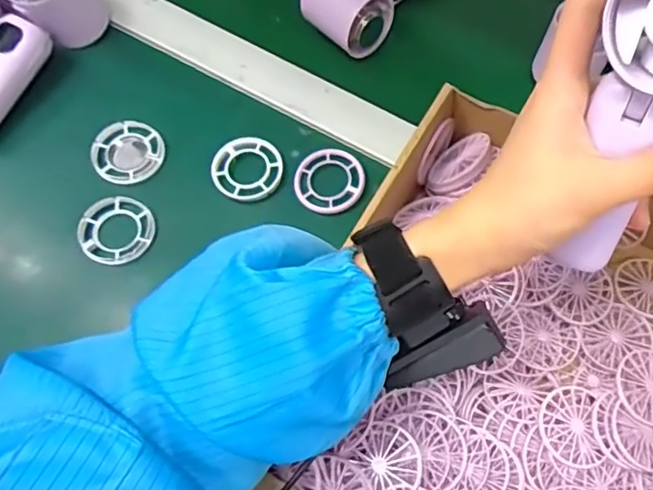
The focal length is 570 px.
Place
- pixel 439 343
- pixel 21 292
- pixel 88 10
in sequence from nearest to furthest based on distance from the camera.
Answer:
1. pixel 439 343
2. pixel 21 292
3. pixel 88 10

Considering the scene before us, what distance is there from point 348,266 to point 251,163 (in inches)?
8.70

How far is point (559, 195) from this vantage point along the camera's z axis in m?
0.24

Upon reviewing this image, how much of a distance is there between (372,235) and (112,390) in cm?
14.0

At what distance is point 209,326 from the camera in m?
0.27

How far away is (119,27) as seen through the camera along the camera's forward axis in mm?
546

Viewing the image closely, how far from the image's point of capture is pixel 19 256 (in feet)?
1.56

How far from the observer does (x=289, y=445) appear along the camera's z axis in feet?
0.91

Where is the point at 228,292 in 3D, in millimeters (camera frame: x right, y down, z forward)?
(-41, 23, 271)

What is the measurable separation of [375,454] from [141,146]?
0.31 metres

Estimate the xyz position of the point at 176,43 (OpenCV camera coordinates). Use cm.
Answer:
(-11.7, -16.5, 53.2)

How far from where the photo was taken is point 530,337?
36.8 cm

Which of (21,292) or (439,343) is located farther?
(21,292)

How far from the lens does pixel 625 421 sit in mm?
327

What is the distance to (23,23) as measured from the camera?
51.8 cm

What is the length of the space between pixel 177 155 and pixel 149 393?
0.26 m

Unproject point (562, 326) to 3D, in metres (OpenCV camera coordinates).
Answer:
(0.167, 0.058, 0.376)

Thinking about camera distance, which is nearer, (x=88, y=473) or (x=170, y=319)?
(x=88, y=473)

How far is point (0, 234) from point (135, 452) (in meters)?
0.29

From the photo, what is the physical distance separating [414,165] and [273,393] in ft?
0.64

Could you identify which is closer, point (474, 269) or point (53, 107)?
point (474, 269)

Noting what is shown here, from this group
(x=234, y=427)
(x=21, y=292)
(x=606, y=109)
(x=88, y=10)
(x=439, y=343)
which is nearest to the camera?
(x=606, y=109)

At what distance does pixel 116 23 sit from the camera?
547 mm
